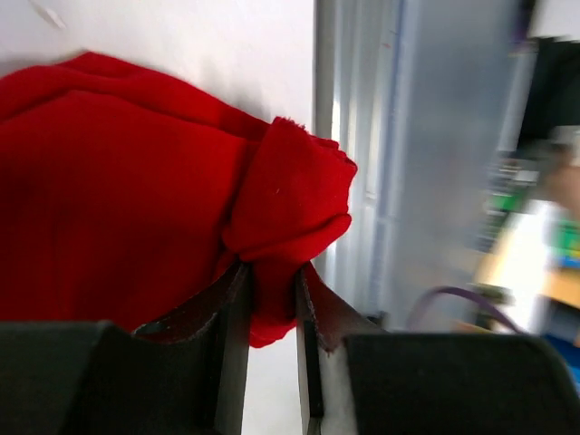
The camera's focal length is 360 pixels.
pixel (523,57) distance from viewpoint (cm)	49.5
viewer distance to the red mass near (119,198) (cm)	10.3
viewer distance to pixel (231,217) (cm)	12.4
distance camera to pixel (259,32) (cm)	13.6
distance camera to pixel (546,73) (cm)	77.3
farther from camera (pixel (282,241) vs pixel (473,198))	pixel (473,198)
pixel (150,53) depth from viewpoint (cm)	10.7
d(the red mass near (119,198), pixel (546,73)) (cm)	96.5
